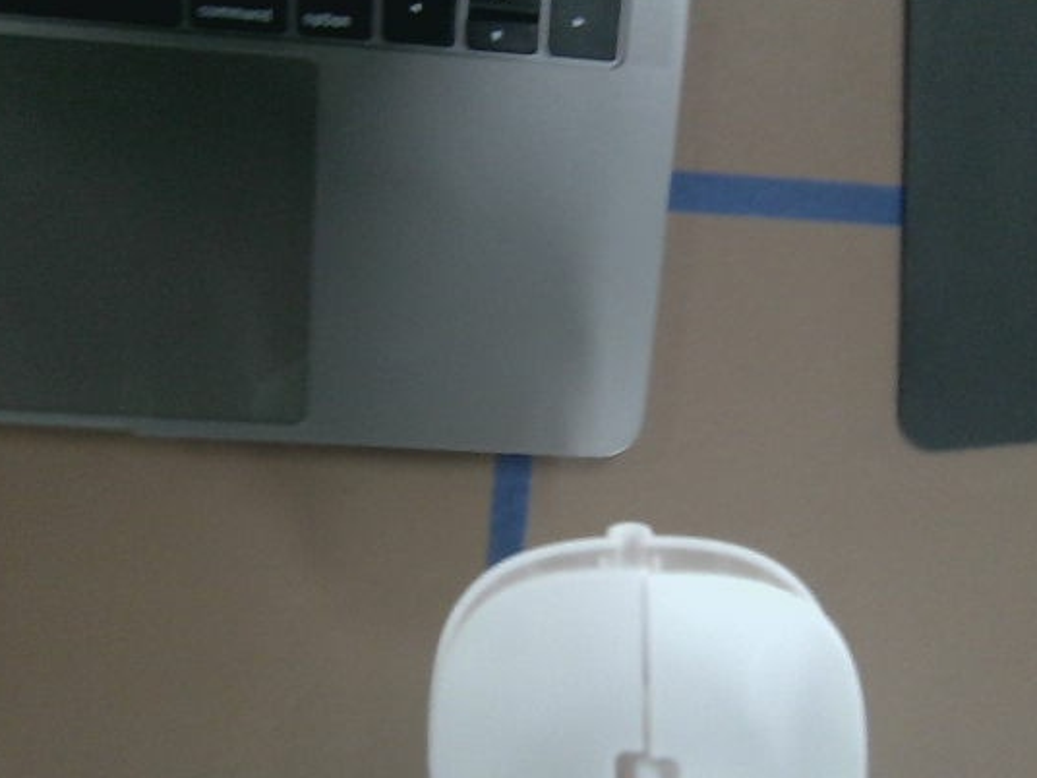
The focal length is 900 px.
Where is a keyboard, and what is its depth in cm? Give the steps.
Location: (548, 16)
Edges: (51, 18), (622, 18)
Span in the image = 622 - 51 = 571 px
True span ≈ 13.3 cm
Depth = focal length * true span / span in the image = 900 * 13.3 / 571 = 21.0 cm
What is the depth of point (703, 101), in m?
0.220
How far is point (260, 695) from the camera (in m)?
0.244
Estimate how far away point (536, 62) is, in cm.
21.5
